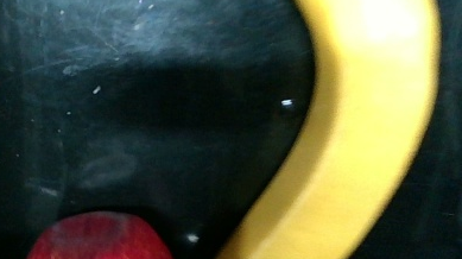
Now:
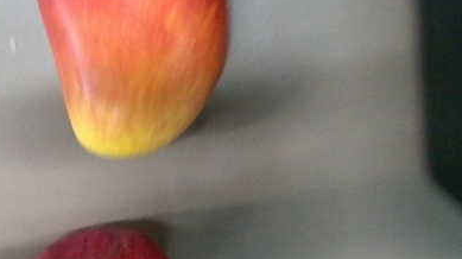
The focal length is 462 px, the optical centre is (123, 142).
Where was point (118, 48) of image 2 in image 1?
out of view
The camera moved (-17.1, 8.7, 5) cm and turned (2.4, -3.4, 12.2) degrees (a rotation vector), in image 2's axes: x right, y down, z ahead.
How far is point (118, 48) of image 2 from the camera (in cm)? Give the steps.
Same point in image 1: out of view, so can't triangulate
Depth ≈ 13.6 cm
